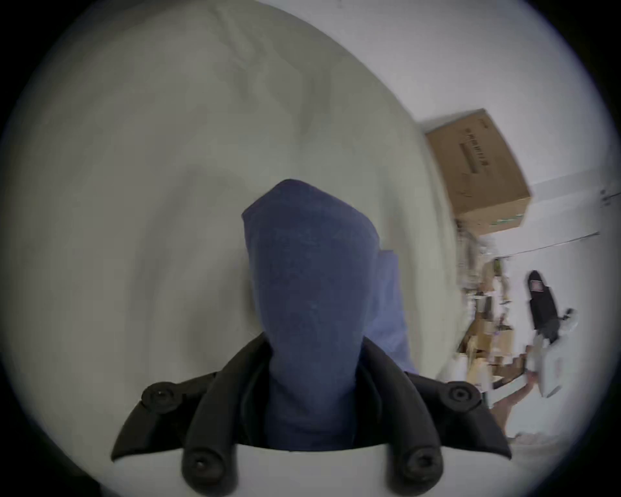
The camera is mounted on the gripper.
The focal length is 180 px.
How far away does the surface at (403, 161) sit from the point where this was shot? Roughly 15.2 inches.
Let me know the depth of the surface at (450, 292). Depth: 18.9 inches.
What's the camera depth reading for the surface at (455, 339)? Looks like 20.6 inches.
